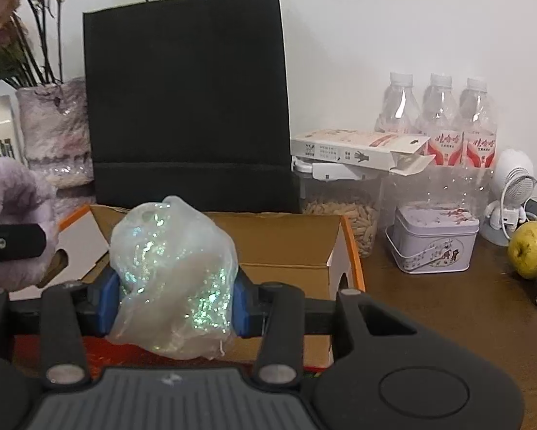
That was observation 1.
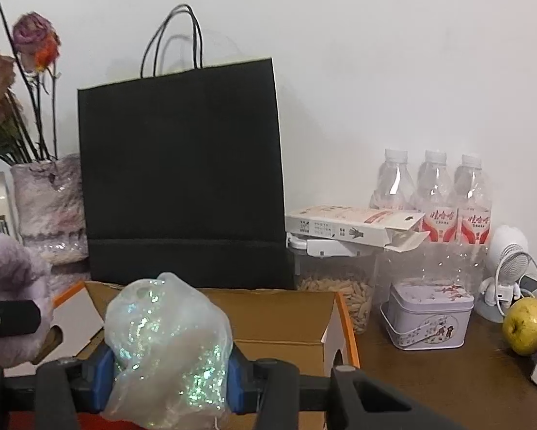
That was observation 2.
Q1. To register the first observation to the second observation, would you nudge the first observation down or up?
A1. Down.

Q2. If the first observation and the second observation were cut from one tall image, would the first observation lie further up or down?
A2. Down.

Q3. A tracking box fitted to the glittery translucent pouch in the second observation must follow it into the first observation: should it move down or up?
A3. Up.

